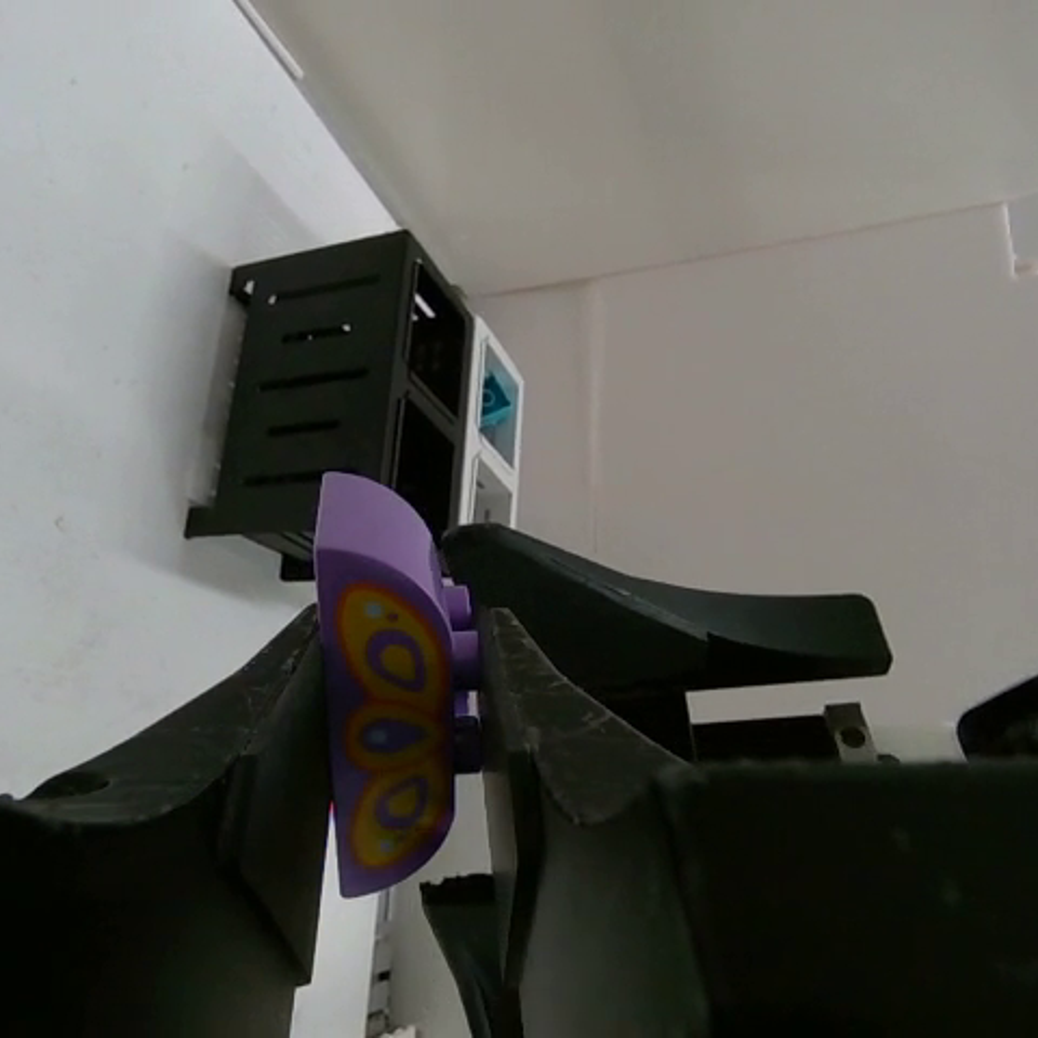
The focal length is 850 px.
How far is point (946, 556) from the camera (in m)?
0.69
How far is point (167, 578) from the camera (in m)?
0.49
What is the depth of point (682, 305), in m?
0.85
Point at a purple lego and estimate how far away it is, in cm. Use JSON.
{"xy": [401, 649], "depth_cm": 12.4}
